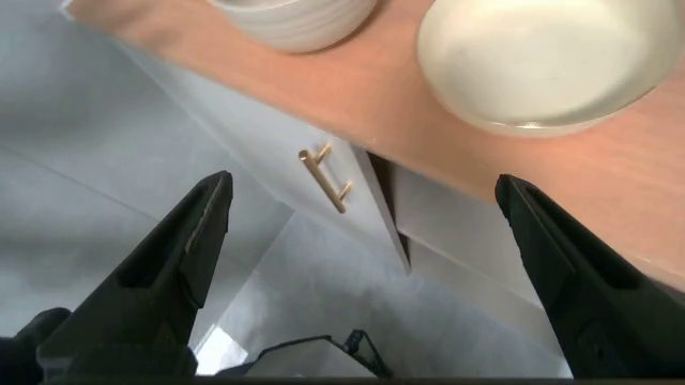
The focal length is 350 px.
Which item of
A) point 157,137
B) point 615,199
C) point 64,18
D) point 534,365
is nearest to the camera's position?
point 615,199

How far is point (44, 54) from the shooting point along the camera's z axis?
1.287ft

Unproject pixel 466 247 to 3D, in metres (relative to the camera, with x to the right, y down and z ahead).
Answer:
(0.180, 0.081, 0.502)

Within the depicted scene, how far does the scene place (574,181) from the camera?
0.181 meters

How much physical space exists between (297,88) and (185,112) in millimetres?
376

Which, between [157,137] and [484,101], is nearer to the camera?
[484,101]

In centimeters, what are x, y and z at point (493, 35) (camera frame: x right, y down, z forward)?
(10.6, -10.7, 24.0)

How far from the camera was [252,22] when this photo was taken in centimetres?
22.9

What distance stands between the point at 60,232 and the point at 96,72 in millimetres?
242

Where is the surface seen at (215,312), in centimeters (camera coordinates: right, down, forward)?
(-36.2, 35.2, 101.1)

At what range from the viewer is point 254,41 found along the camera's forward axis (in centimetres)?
29.4

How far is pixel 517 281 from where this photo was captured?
473 millimetres

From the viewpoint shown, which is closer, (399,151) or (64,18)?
(399,151)

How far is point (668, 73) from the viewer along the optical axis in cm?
19.0

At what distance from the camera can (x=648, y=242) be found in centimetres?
16.1

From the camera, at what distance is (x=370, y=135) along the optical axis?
8.75 inches

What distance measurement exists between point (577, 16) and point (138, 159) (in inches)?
22.06

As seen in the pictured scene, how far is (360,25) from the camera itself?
276 mm

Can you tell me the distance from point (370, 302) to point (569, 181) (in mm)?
788

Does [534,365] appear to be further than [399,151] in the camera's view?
Yes

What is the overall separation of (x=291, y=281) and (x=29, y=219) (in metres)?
0.647

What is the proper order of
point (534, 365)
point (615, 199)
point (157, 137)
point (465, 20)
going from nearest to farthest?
point (615, 199), point (465, 20), point (157, 137), point (534, 365)

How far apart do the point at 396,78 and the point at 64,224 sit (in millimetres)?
524
